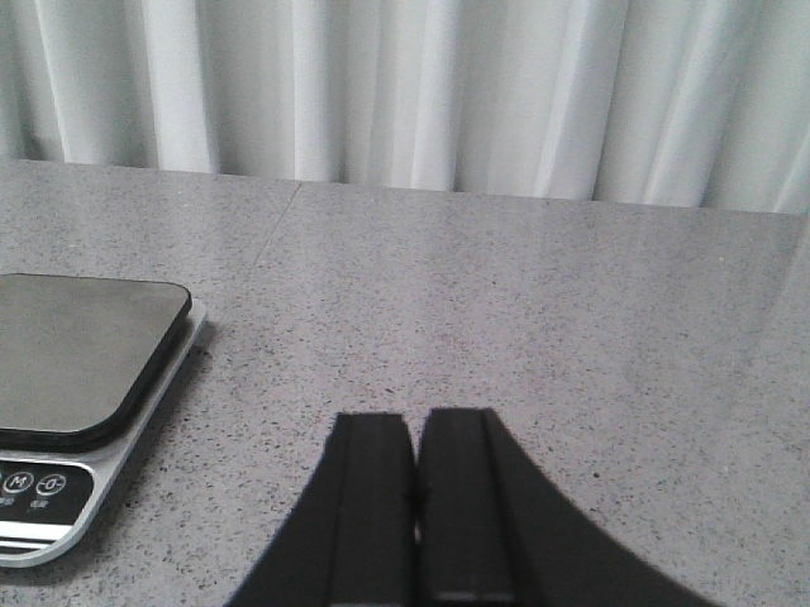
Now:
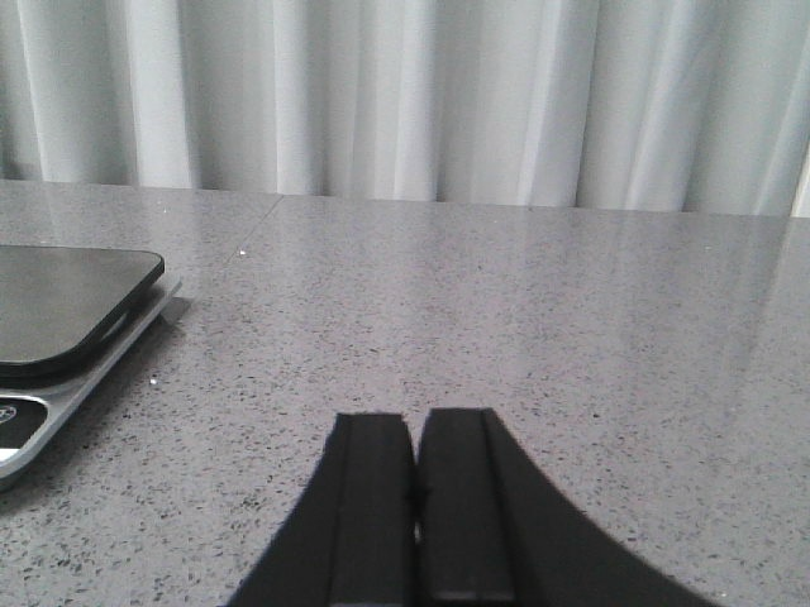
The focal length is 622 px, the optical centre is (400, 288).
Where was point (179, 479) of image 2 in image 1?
[213, 545]
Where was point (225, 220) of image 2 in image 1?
[245, 217]
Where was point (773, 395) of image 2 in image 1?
[766, 450]
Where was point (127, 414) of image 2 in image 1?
[163, 466]
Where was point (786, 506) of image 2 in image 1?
[762, 584]
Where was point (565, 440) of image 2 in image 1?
hidden
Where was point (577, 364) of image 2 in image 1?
[582, 410]
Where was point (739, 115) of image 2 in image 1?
[767, 111]
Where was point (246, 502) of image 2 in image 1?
hidden
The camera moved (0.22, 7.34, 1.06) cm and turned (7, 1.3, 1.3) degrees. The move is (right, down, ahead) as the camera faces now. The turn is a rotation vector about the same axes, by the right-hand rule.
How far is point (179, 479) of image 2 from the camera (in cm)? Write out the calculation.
Same point in image 1: (213, 545)
Lens distortion: small
With the camera's turn undone = (213, 545) rotated by (-7, -1.3, -1.3) degrees = (193, 646)
Shift in y = 646 − 479 = 167 px
Pixels from centre = 646 − 288 = 358 px
Depth = (focal length × move down − pixels from centre × move ahead) / shift = (622 × 7.34 − 358 × 1.06) / 167 = (4565.48 − 379.48) / 167 = 4186 / 167 = 25.1 cm
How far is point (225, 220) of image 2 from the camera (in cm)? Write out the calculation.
Same point in image 1: (245, 217)
Lens distortion: small
With the camera's turn undone = (245, 217) rotated by (-7, -1.3, -1.3) degrees = (230, 297)
Shift in y = 297 − 220 = 77 px
Pixels from centre = 297 − 288 = 9 px
Depth = (focal length × move down − pixels from centre × move ahead) / shift = (622 × 7.34 − 9 × 1.06) / 77 = (4565.48 − 9.54) / 77 = 4555.94 / 77 = 59.2 cm
